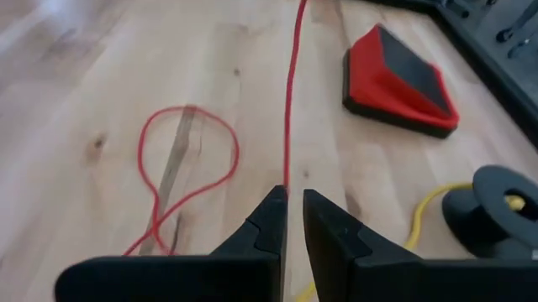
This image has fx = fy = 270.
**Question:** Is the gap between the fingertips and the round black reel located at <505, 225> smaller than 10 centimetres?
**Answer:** no

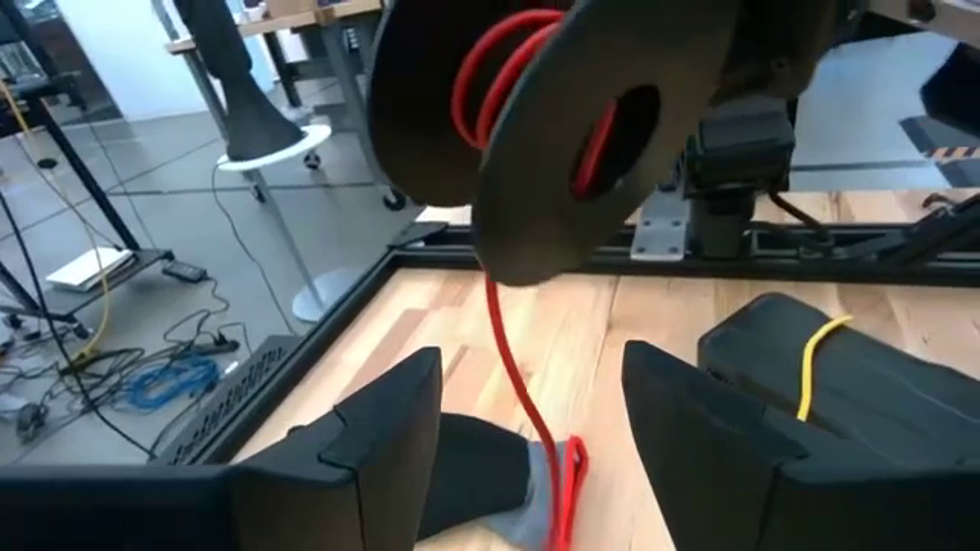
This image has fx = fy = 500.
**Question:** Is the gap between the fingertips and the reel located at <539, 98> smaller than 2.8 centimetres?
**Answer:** no

